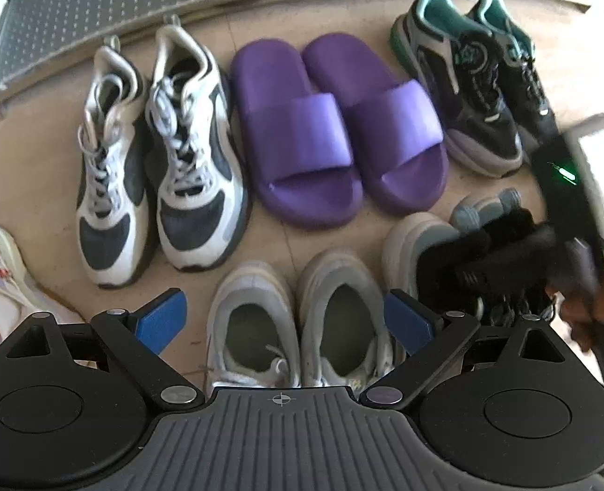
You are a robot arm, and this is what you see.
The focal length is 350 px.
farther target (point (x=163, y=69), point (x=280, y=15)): point (x=280, y=15)
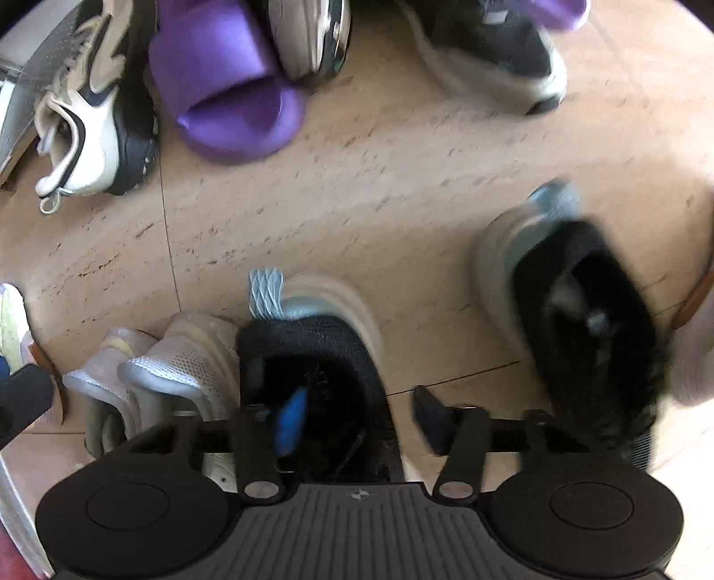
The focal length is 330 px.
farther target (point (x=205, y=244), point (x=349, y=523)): point (x=205, y=244)
